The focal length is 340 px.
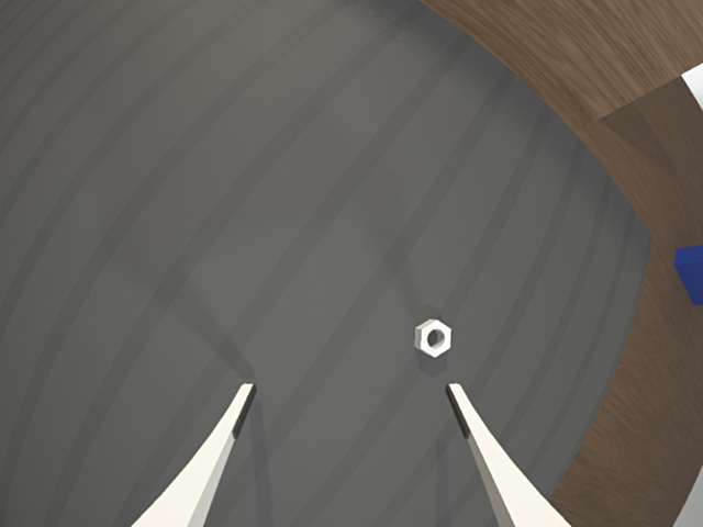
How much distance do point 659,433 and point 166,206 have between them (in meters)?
2.88

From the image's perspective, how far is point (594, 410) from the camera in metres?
0.19

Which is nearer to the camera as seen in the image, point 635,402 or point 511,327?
point 511,327

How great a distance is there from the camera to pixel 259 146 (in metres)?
0.16

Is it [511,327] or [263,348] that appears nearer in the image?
[263,348]

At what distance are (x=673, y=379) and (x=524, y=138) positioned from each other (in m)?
2.69

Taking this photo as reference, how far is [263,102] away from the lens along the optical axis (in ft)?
0.53

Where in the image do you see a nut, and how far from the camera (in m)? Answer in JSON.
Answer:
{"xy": [441, 337], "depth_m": 0.166}

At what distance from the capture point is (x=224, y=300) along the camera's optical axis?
14.9 cm

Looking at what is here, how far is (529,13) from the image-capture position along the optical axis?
0.37m

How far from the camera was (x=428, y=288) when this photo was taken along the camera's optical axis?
0.562 feet

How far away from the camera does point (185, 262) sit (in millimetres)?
146

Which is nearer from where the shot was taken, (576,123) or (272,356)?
(272,356)

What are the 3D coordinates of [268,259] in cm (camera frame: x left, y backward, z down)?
(3.9, -15.5, -0.2)

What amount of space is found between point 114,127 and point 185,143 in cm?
4.7

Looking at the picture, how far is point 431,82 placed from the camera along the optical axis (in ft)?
0.61

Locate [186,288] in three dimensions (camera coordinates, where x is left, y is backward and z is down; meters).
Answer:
(0.078, -0.145, 0.012)

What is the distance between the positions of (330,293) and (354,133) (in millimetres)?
85
